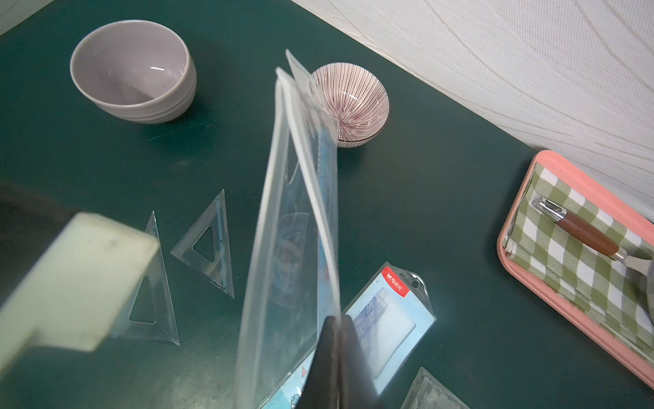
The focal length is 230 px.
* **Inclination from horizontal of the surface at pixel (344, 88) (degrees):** 52
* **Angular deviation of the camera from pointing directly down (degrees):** 19
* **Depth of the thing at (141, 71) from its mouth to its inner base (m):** 0.06
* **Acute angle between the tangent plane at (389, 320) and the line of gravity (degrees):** 87
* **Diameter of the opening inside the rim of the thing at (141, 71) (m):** 0.10
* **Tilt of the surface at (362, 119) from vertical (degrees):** 45
